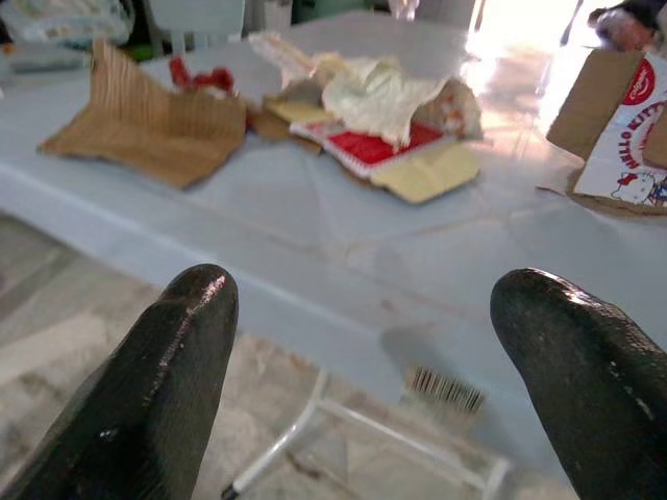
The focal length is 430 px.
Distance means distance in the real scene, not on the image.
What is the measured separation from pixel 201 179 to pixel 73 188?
0.235ft

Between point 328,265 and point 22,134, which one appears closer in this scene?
point 328,265

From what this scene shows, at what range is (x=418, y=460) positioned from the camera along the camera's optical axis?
2.840 ft

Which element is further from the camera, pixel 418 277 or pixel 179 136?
pixel 179 136

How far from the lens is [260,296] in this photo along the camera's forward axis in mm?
200

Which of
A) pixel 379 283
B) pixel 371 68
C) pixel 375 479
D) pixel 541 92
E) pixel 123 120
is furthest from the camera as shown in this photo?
pixel 375 479

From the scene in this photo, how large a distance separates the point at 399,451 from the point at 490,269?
776mm

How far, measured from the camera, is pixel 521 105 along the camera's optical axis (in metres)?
0.446

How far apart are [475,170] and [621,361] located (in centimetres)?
23.2

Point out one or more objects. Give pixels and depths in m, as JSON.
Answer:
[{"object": "trash", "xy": [366, 114], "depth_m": 0.319}]

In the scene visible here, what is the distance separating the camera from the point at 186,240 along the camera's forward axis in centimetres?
21.9

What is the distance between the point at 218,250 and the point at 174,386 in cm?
15.7

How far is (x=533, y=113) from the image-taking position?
0.429 meters

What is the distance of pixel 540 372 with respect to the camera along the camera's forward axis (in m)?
0.084

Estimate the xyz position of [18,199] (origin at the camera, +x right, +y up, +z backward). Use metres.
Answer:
(-0.197, 0.030, -0.260)

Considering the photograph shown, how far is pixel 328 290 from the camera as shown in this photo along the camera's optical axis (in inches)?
7.88

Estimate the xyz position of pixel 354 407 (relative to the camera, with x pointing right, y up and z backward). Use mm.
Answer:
(39, -351, -929)

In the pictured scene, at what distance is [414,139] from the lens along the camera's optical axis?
29.7 centimetres
